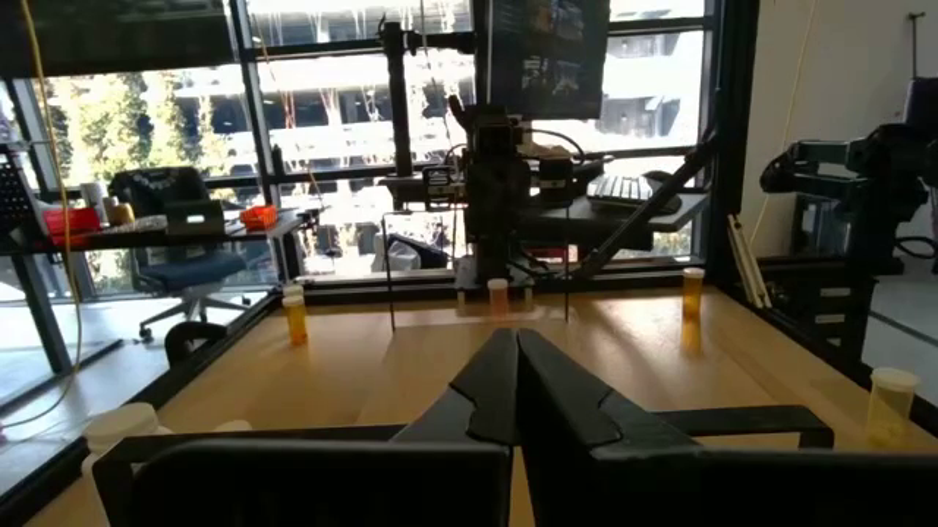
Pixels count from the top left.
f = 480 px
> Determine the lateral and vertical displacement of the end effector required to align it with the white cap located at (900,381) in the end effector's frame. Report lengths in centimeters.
right 32 centimeters and down 15 centimeters
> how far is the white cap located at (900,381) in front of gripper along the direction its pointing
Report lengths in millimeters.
217 millimeters
